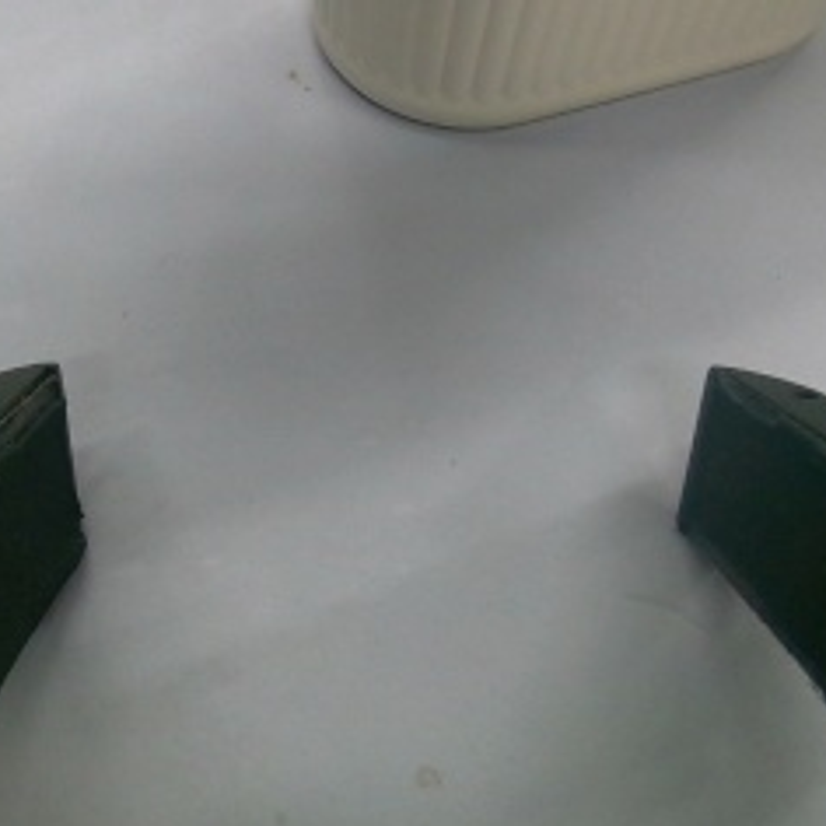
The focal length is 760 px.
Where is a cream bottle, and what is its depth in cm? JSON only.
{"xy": [554, 54], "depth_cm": 11.9}
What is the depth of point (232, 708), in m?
0.093
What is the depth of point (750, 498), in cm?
8.2
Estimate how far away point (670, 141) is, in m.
0.131
